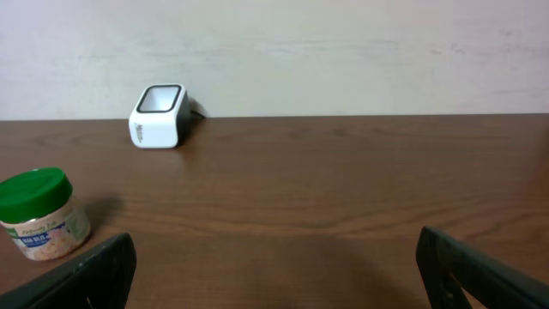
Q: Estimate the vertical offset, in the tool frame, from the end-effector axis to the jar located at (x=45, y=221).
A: down by 0.107 metres
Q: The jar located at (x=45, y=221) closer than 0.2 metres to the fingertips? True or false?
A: false
